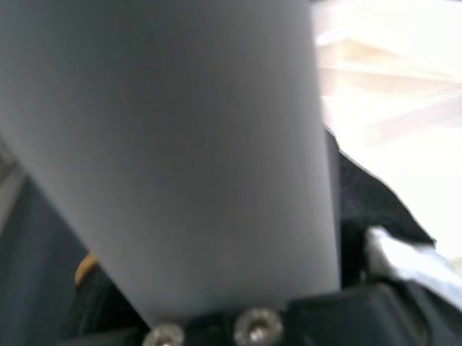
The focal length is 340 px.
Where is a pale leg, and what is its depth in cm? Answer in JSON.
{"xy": [181, 116], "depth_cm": 5.2}
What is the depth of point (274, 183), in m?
0.062
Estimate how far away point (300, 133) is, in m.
0.062
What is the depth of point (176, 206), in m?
0.061
